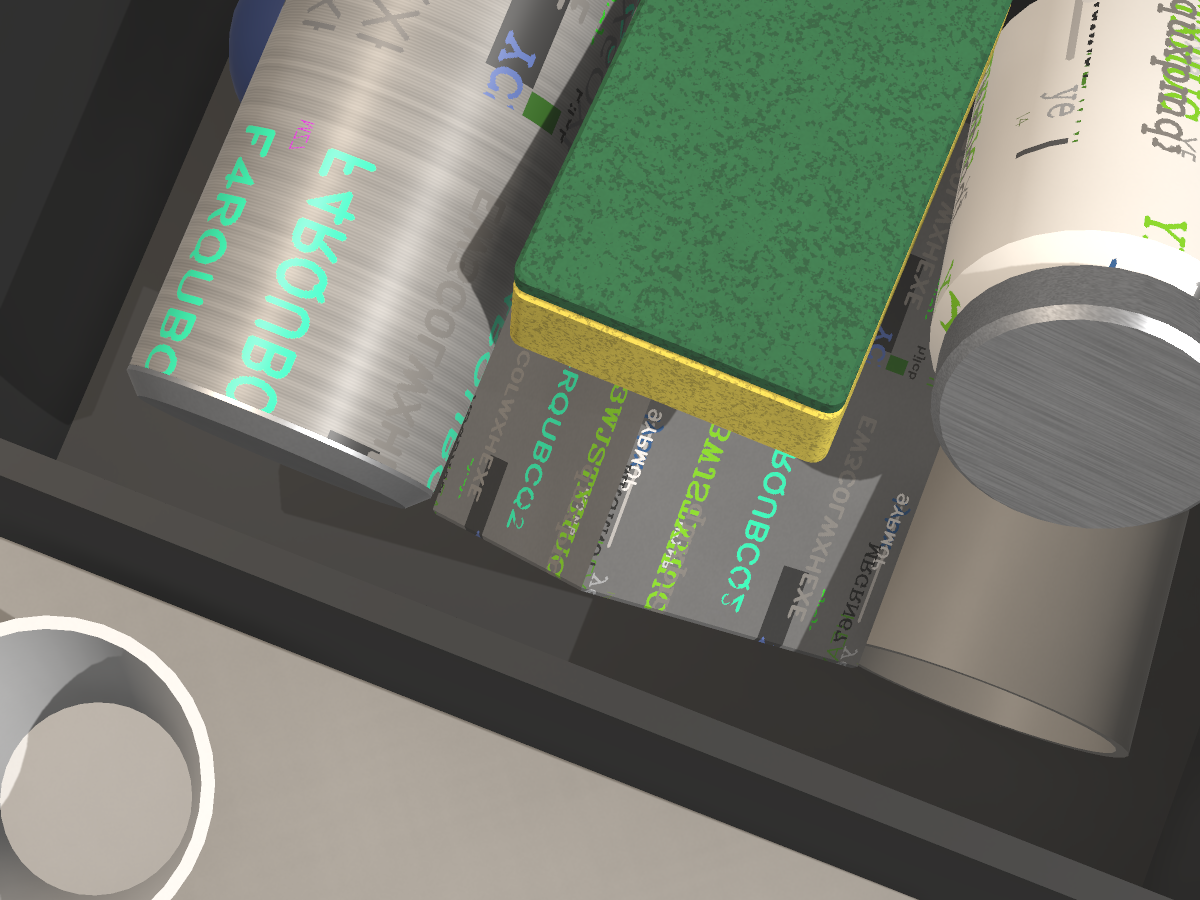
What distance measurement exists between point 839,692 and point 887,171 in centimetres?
19.4

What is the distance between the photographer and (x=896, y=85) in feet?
1.864

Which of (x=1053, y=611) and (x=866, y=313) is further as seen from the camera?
(x=1053, y=611)

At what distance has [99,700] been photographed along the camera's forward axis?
2.341 feet

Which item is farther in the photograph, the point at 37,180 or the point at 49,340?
the point at 49,340

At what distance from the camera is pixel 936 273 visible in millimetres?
645

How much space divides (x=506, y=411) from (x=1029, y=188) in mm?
140

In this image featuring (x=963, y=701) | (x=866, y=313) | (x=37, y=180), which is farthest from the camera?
(x=963, y=701)

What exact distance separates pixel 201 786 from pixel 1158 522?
224mm

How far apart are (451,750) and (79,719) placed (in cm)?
9.2

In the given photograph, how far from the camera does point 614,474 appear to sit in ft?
2.015

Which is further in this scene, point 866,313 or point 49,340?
point 49,340

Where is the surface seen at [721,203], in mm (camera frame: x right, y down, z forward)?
(23, -47, 556)

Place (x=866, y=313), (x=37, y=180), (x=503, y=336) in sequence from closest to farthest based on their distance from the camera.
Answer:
(x=866, y=313)
(x=37, y=180)
(x=503, y=336)

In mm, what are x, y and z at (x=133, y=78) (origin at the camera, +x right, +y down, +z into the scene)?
(-105, -84, 659)

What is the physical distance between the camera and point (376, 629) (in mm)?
518

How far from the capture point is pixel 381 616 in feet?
1.651

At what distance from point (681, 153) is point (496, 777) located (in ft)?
0.701

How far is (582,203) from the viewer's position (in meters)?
0.554

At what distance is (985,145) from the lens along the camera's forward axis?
0.593m

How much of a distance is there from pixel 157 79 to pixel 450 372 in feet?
0.495

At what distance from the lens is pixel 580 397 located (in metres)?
0.631

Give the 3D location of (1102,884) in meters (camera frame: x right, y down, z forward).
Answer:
(0.086, 0.074, 0.497)
